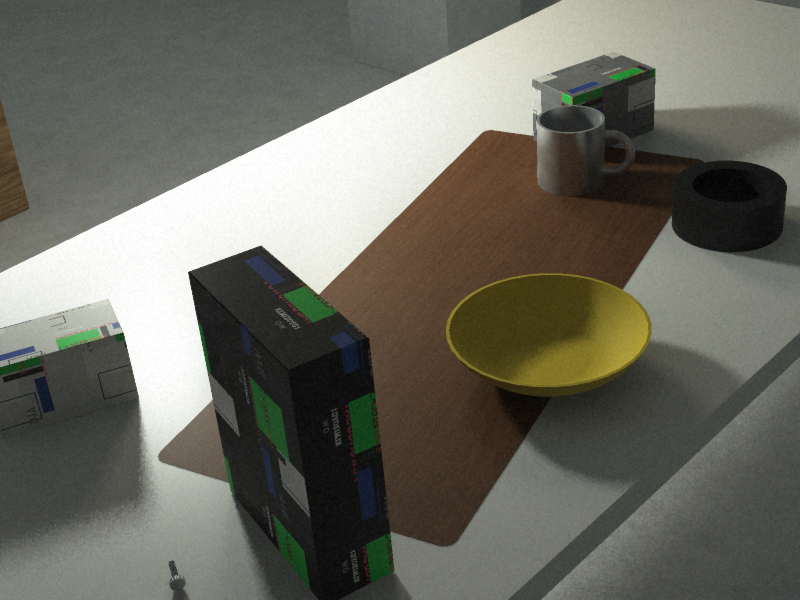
Comparing how far the bowl at 548,333 and the mug at 576,152 are from the camera, the farther is the mug.
In this image, the depth of the bolt at 176,579 is roughly 92.9 centimeters.
Relative to the camera, pixel 185,143 sits at a depth of 333.8 centimeters.
Measured from the camera, pixel 23,315 sits behind pixel 547,474 by 27.3 centimeters.
Of pixel 454,341 and pixel 331,198, the more distant from the viewpoint is pixel 331,198.
Pixel 561,348 is at a depth of 115.5 centimeters.
